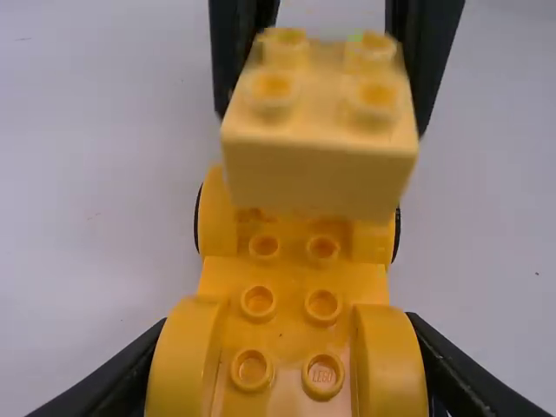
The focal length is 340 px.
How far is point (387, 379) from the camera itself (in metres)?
0.065

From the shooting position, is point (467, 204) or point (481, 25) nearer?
point (467, 204)

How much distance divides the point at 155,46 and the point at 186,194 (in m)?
0.126

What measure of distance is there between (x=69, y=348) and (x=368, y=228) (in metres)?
0.095

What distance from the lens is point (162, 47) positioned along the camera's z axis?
20.8cm

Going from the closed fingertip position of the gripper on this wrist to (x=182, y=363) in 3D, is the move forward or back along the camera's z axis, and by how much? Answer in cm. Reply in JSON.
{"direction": "back", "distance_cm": 2.7}

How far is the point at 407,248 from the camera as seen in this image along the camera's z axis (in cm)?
12.5

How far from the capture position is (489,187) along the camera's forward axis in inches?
5.72

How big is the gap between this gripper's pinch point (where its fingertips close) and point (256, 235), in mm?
29

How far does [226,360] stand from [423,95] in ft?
0.240

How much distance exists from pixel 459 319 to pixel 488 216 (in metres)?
0.049

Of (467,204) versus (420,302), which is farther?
(467,204)

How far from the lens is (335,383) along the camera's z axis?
7.8 centimetres

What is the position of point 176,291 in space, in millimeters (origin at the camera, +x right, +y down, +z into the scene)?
(-36, 26, 112)

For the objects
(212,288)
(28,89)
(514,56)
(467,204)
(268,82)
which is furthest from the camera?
(514,56)

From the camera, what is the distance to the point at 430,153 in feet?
0.515

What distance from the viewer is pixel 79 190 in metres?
0.136

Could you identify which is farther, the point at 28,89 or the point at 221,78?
the point at 28,89

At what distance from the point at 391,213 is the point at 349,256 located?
0.036 m

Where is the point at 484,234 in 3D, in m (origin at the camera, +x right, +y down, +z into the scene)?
(0.077, 0.009, 0.130)

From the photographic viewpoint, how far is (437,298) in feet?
0.372

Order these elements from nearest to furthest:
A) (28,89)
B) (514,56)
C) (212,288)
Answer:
(212,288) → (28,89) → (514,56)

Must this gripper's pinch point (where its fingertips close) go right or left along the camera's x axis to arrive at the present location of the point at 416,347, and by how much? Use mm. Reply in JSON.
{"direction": "right", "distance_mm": 27}

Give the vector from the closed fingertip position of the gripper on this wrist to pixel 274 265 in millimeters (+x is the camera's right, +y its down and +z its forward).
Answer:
(-3, -19, 2)

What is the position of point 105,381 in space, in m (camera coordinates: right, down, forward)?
(-0.033, 0.031, 0.061)

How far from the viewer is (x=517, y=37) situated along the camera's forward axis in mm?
232

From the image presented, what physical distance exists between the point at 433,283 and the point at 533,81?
16.2 centimetres
